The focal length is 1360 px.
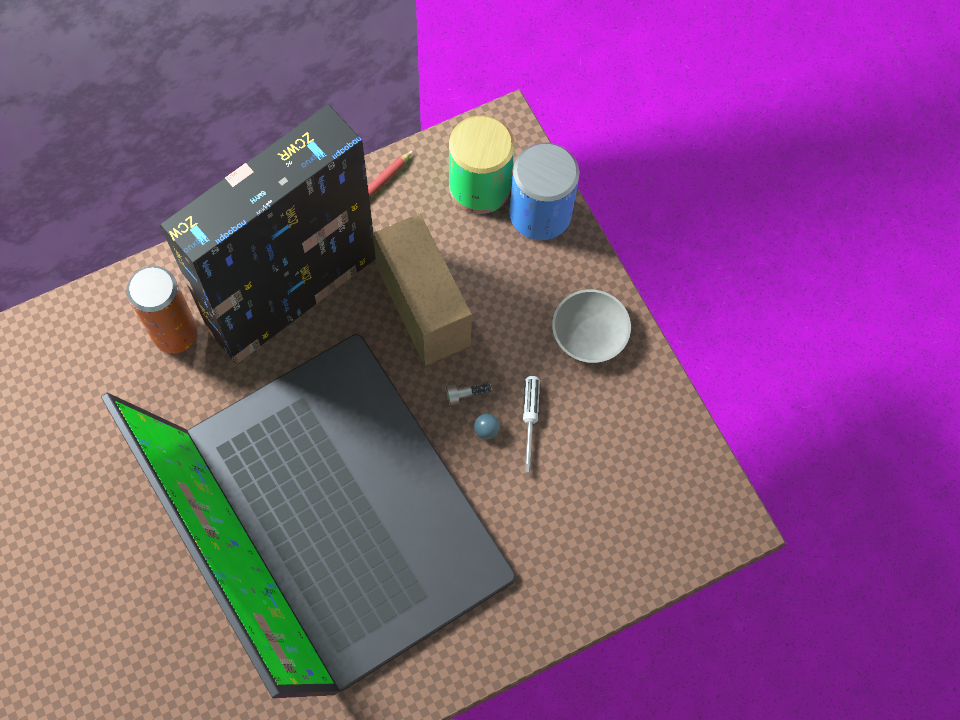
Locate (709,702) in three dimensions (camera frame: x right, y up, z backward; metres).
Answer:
(0.381, -0.569, -2.258)

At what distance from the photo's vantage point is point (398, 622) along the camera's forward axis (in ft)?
4.718

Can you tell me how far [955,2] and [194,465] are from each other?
199.7 cm

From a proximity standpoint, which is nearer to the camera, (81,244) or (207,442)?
(207,442)

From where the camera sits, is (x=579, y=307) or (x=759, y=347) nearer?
(x=579, y=307)

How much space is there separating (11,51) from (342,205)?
56.2cm

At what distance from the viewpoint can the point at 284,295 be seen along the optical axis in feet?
4.888

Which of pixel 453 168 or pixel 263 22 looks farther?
pixel 263 22

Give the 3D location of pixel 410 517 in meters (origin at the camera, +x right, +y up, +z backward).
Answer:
(-0.075, -0.171, -1.477)

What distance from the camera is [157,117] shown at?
6.428 feet

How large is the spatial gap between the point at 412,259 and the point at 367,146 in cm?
88.4

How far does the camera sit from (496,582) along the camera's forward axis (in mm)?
1455

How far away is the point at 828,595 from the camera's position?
232.4 cm

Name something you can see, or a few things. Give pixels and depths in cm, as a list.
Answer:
- screwdriver [530, 412]: 151.6 cm

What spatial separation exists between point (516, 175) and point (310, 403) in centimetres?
34.3

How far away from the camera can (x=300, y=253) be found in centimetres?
143.4

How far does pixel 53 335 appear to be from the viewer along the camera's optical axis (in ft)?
5.096

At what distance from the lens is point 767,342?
248.1 cm
